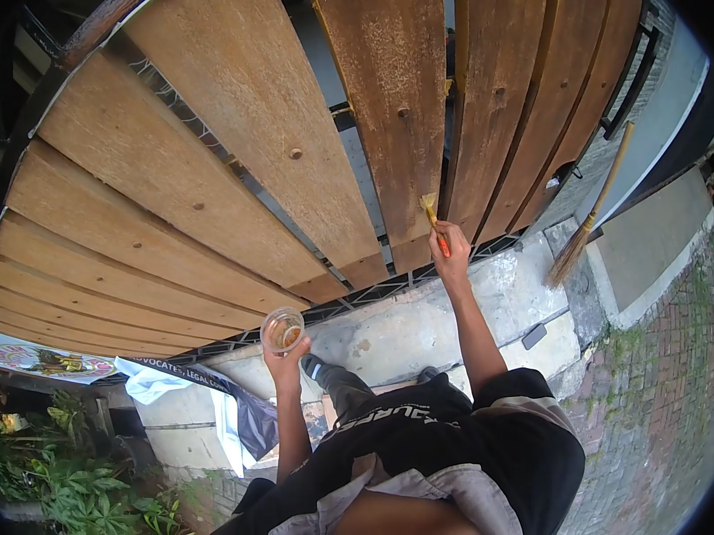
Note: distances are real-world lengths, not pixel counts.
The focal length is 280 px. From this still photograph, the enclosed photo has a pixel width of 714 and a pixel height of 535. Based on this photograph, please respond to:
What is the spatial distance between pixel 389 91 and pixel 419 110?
6.5 cm

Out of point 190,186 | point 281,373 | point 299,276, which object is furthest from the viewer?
point 299,276

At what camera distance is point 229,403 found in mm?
1422

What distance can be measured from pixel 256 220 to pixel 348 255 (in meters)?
0.318

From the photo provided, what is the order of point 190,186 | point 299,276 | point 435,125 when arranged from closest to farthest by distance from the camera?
point 190,186, point 435,125, point 299,276

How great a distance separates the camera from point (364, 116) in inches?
12.88

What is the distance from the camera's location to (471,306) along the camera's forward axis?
486 millimetres

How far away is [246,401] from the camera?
1.417m

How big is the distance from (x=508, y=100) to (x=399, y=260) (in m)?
0.631

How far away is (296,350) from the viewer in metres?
0.471

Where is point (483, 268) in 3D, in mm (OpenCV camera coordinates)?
(688, 4, 1381)

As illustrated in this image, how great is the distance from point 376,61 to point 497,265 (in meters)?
1.366

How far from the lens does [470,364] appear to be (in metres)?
0.447

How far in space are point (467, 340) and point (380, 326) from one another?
0.982m

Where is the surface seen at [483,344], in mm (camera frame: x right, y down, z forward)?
(224, 133, 433)

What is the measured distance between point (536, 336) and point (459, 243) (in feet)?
3.948

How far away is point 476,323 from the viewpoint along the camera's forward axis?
0.462 m

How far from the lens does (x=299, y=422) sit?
1.412ft

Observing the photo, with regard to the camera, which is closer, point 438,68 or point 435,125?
point 438,68

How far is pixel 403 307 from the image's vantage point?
4.643 feet

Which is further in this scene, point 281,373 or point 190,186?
point 281,373

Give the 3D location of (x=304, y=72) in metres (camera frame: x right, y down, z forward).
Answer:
(-0.054, -0.213, 0.238)
